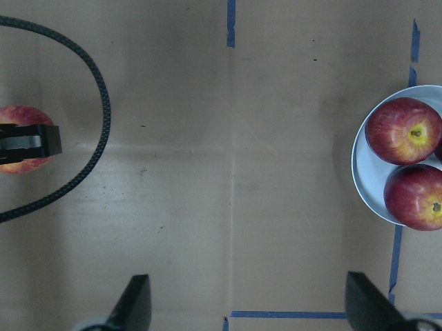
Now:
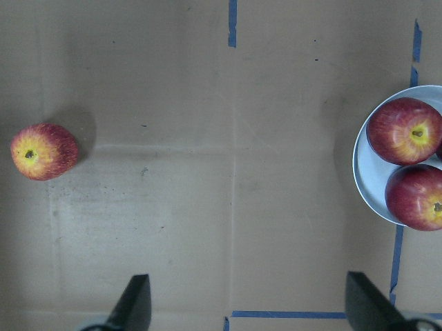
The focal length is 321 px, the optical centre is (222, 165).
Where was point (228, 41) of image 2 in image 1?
[226, 41]
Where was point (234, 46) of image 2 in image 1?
[232, 46]
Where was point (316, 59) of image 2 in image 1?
[315, 59]
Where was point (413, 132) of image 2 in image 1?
[411, 132]
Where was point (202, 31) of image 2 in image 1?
[200, 31]
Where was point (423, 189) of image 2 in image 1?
[422, 189]
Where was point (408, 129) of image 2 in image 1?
[407, 129]
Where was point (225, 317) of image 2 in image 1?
[224, 317]
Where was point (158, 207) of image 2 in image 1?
[157, 207]
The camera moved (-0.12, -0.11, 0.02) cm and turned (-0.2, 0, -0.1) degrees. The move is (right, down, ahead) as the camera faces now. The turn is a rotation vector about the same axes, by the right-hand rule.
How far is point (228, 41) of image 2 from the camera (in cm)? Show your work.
Match in image 1: (226, 41)
Lens distortion: small
With the camera's turn undone = (226, 41) rotated by (0.2, 0, 0.1) degrees = (226, 40)
Shift in x = 226 - 228 = -2 px, too small to triangulate
Estimated depth: about 40.9 cm
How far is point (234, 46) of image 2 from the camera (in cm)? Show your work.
Match in image 1: (232, 46)
Lens distortion: small
With the camera's turn undone = (232, 46) rotated by (0.2, 0, 0.1) degrees = (232, 45)
Shift in x = 232 - 234 = -2 px, too small to triangulate
Estimated depth: about 41.0 cm
